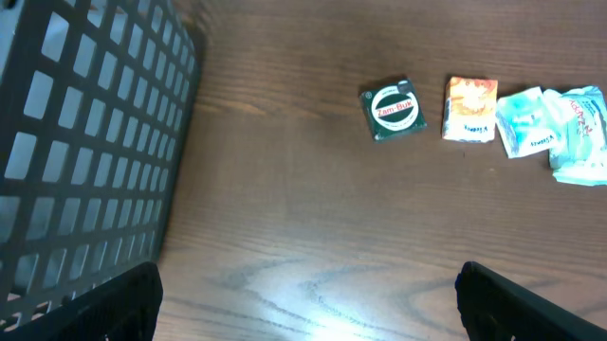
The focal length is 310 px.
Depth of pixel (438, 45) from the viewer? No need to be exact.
16 in.
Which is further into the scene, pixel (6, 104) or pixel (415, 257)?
Pixel (415, 257).
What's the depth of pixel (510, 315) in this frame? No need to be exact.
3 in.
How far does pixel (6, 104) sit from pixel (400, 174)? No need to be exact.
14 in.
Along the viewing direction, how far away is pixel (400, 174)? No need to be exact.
15 in.
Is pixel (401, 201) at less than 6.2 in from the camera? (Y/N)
N.
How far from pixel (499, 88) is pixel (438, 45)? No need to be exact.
4 in.
